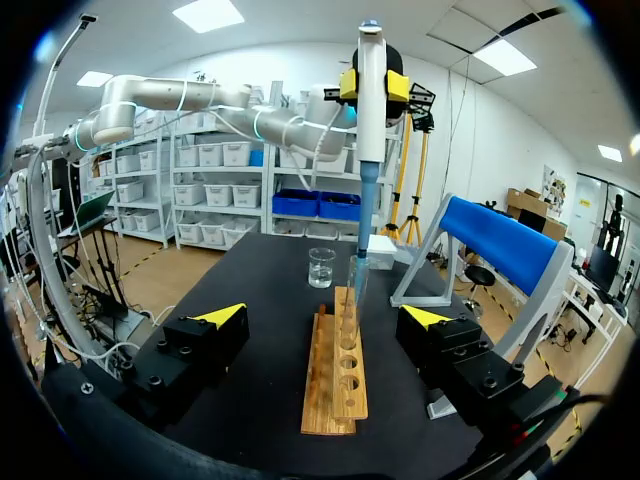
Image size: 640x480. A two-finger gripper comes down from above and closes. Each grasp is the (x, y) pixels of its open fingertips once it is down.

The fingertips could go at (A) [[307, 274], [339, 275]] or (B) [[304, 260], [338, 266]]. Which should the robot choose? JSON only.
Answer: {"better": "B", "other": "misses"}

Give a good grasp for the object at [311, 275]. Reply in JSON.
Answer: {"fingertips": [[304, 262], [337, 265]]}

